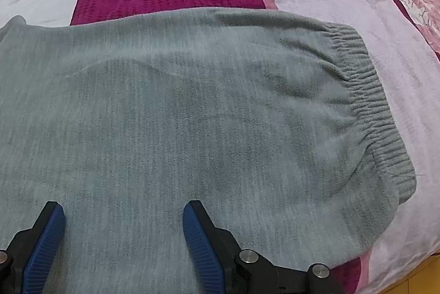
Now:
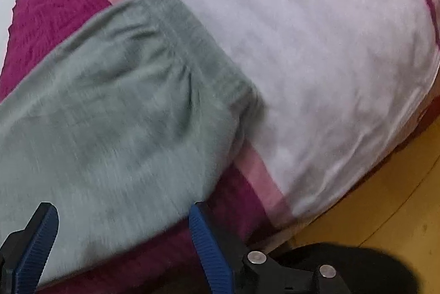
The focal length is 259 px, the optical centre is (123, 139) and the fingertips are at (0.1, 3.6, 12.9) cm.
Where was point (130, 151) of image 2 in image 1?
[278, 188]
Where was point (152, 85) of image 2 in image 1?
[327, 131]
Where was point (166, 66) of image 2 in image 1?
[345, 121]
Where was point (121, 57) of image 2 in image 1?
[304, 76]
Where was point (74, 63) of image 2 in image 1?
[232, 41]
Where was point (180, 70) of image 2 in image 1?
[361, 135]
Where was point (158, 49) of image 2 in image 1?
[341, 98]
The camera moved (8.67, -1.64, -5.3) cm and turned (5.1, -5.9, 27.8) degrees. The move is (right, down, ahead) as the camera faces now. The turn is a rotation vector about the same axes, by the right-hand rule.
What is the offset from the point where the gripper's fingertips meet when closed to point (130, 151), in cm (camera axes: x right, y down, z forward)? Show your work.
Match in image 1: (278, 188)
Lens distortion: too large to triangulate
Depth: about 14.5 cm
Right of the camera = (x - centre x) * depth / focal length = (130 - 123) * 14.5 / 259 = 0.4 cm
Down from the camera = (y - centre y) * depth / focal length = (151 - 139) * 14.5 / 259 = 0.7 cm
From the fingertips = (right, down, depth) - fingertips = (0.4, 0.7, 14.5) - (0.1, 3.6, 12.9) = (0.3, -2.9, 1.6) cm
Is that point where the fingertips would close? no
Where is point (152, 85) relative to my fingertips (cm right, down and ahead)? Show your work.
Match in image 1: (327, 131)
Lens distortion: too large to triangulate
Depth: about 14.9 cm
Right of the camera = (x - centre x) * depth / focal length = (152 - 123) * 14.9 / 259 = 1.7 cm
Down from the camera = (y - centre y) * depth / focal length = (85 - 139) * 14.9 / 259 = -3.1 cm
From the fingertips = (right, down, depth) - fingertips = (1.7, -3.1, 14.9) - (0.1, 3.6, 12.9) = (1.6, -6.7, 2.0) cm
Is that point where the fingertips would close? no
